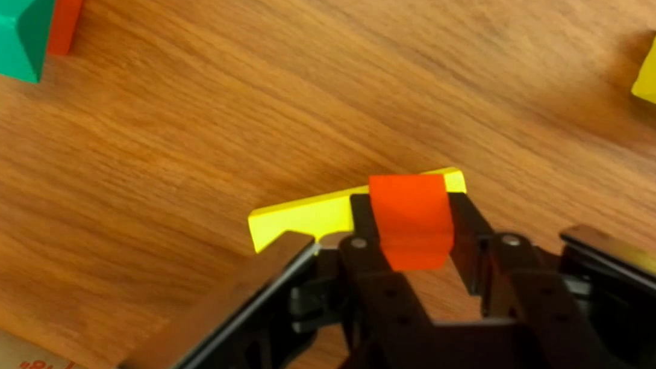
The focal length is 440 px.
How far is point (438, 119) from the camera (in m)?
0.194
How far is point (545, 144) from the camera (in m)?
0.196
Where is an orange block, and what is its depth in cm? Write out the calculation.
Position in the image: (409, 197)
Opposite edges: (405, 175), (420, 269)
Size in the image = sqrt((420 - 405)**2 + (269 - 175)**2) = 95 px
Physical size ~ 3.5 cm
Distance from the camera = focal length * physical size / size in the image = 440 * 3.5 / 95 = 16.2 cm
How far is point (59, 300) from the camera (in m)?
0.209
